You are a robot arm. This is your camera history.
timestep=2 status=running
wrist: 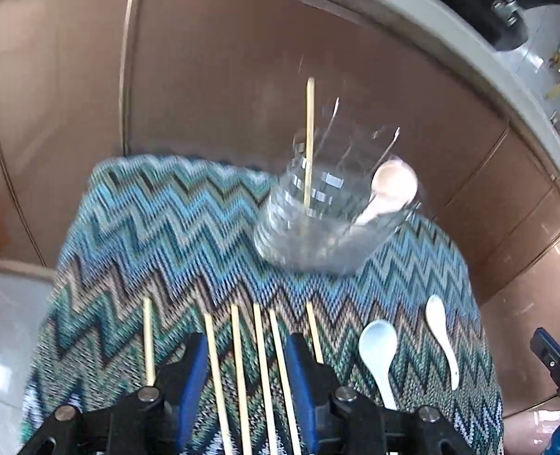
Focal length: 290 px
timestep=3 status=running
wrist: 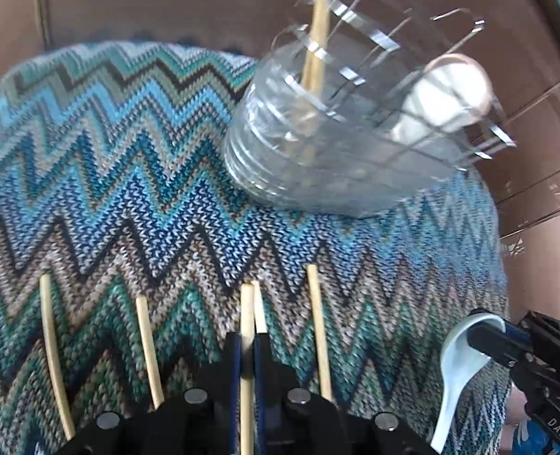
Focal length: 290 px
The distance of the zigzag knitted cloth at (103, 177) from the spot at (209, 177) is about 67 mm.
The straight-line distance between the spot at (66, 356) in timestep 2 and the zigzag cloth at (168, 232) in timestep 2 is 166 mm.
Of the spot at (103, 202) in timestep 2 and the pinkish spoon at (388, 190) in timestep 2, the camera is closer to the pinkish spoon at (388, 190) in timestep 2.
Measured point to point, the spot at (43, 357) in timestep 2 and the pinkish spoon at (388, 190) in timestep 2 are 330 mm apart.
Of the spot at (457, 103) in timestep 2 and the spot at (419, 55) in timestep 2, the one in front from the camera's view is the spot at (419, 55) in timestep 2.
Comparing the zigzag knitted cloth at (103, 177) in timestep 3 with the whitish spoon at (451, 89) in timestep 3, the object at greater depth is the zigzag knitted cloth.
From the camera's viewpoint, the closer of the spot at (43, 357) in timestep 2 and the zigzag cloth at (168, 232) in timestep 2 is the spot at (43, 357) in timestep 2.
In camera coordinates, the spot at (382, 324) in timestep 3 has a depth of 194 mm.
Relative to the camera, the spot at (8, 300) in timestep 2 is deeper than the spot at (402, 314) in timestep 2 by 171 mm.
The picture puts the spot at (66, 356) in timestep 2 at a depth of 166 mm.
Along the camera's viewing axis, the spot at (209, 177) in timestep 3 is 177 mm out.
